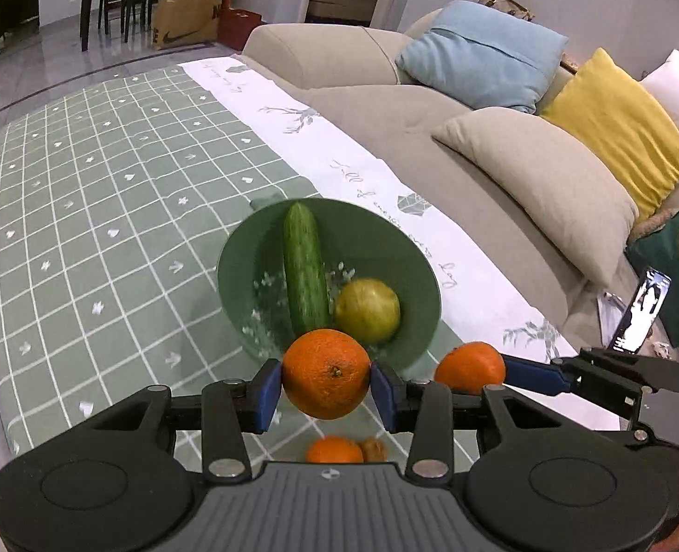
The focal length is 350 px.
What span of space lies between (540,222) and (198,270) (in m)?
0.547

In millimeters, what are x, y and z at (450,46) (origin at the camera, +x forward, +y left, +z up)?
(831, -337, 687)

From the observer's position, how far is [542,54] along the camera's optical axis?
73.3cm

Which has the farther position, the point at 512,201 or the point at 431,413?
the point at 512,201

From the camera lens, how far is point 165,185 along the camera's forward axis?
1.362ft

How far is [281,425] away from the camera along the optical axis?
278 mm

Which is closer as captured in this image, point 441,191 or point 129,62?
point 441,191

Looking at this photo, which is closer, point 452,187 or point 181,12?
point 452,187

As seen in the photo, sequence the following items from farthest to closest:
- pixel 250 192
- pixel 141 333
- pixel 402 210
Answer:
pixel 402 210, pixel 250 192, pixel 141 333

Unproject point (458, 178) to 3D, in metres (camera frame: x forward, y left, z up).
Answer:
(0.587, -0.216, 0.177)

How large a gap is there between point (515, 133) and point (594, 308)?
1.216ft

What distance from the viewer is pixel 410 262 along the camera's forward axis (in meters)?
0.337

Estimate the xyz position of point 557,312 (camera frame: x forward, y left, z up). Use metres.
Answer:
(0.479, -0.353, -0.056)

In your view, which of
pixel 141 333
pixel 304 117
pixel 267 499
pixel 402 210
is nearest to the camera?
pixel 267 499

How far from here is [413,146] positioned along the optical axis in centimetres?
61.8

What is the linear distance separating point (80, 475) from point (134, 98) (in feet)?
2.401

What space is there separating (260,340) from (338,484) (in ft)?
0.909

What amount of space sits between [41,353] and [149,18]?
3.230 m

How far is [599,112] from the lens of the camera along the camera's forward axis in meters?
0.654

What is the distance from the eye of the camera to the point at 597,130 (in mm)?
664

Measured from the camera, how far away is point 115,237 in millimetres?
348

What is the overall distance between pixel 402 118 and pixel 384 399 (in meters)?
0.703

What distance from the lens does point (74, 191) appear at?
1.221 feet
